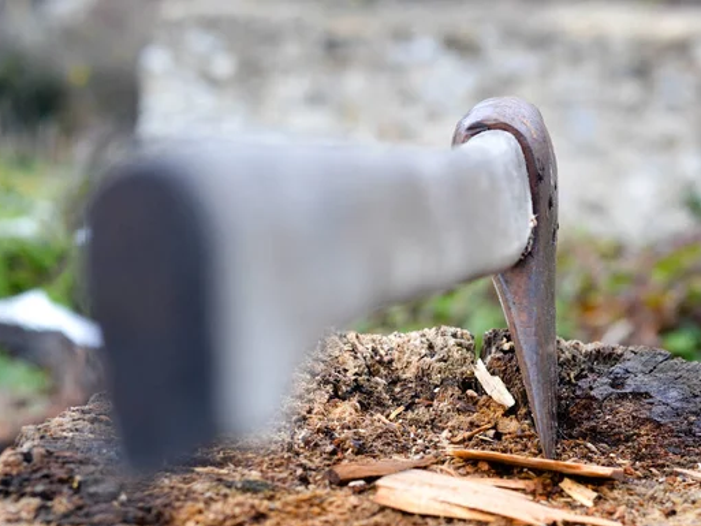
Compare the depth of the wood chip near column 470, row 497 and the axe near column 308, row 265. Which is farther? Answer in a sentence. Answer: I think the wood chip.
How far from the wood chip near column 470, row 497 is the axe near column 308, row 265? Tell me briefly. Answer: Roughly 178 millimeters.
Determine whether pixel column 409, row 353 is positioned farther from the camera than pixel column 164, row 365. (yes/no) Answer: yes
